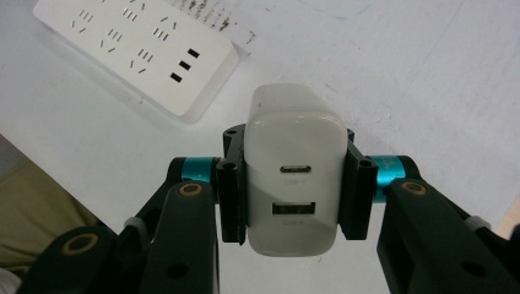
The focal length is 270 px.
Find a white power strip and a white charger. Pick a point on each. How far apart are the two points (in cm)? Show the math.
White power strip: at (168, 55), depth ≈ 25.2 cm
White charger: at (297, 135), depth ≈ 8.3 cm
Difference across the image ≈ 12.8 cm
Depth difference = 25.2 − 8.3 = 16.9 cm
Straight-line distance = √(difference across the image² + depth difference²) = √(12.8² + 16.9²) = 21.2 cm
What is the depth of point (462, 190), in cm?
22.9
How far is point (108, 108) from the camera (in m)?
0.285
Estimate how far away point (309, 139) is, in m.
0.083
